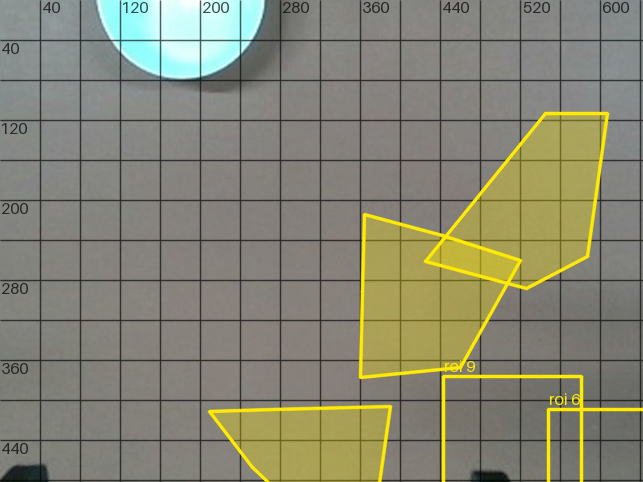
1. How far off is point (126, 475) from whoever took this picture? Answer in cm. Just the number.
60.6
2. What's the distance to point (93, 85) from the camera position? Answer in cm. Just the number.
55.1
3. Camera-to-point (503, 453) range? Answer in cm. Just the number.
59.8
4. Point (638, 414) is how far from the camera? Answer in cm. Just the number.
59.1
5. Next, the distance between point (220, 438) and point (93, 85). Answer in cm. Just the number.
30.5
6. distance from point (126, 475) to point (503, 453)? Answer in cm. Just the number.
31.7
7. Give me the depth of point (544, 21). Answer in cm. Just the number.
53.8
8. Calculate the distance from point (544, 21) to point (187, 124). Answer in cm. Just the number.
28.4
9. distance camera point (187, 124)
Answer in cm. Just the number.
55.5
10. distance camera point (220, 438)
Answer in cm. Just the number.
60.0
